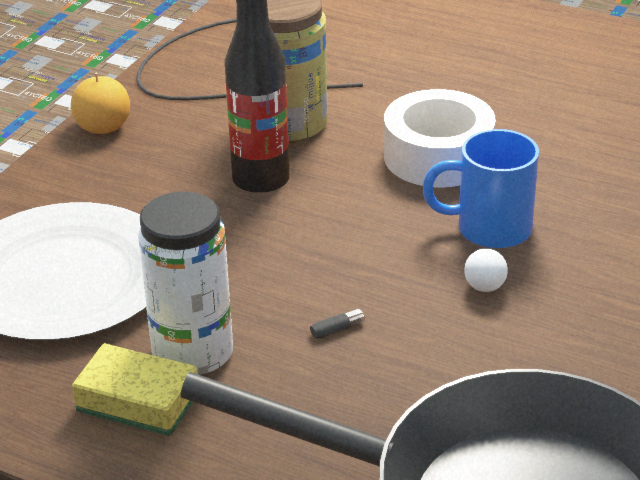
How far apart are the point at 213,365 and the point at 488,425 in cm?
24.3

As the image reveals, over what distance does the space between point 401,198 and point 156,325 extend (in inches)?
13.60

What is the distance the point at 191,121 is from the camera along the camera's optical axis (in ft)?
5.24

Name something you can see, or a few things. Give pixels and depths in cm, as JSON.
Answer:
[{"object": "ball", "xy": [485, 270], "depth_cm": 132.0}, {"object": "plate", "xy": [69, 270], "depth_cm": 137.8}]

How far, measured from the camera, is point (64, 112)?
314.0 cm

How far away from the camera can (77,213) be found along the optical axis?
4.716ft

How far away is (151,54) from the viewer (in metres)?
1.71

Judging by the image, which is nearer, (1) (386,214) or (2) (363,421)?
(2) (363,421)

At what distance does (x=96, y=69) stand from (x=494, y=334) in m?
2.15

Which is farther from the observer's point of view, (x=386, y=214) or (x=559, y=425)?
(x=386, y=214)

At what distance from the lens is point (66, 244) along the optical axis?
141.2cm

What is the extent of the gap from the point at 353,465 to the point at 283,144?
16.17 inches

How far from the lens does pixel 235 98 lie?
1424mm

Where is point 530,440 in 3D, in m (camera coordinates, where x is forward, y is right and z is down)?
(1.183, 0.172, 0.164)

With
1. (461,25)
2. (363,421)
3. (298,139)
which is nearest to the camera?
(363,421)

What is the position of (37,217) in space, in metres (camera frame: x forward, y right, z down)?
(1.433, -0.280, -0.022)

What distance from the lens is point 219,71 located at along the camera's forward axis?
5.522ft

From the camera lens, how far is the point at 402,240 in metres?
1.41
